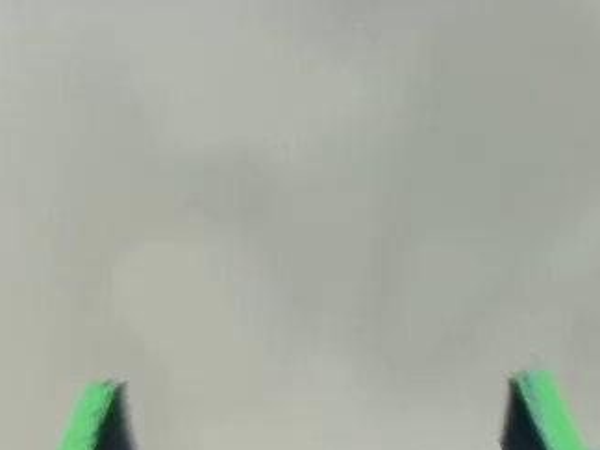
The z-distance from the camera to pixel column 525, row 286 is 37.5 cm.
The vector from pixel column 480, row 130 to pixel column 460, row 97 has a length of 2.3 cm.
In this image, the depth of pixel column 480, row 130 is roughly 37.5 cm.
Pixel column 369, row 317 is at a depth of 35.5 cm.
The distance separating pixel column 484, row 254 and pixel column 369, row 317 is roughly 7.6 cm.
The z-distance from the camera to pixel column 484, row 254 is 37.1 cm.
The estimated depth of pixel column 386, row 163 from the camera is 36.2 cm.
